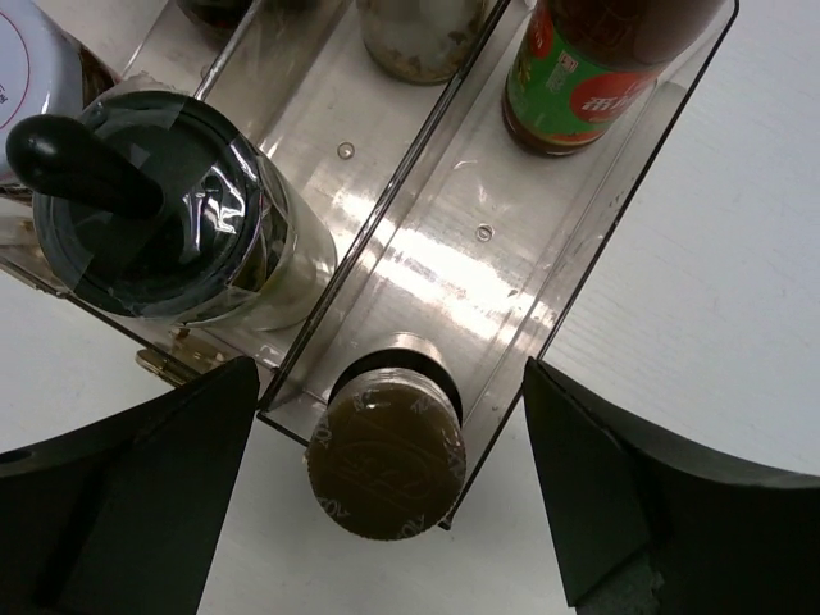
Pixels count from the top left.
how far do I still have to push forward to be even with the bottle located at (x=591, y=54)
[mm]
82 mm
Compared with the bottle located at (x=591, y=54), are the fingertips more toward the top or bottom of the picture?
bottom
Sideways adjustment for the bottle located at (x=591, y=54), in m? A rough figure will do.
right by 0.06 m
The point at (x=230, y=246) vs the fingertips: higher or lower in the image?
higher
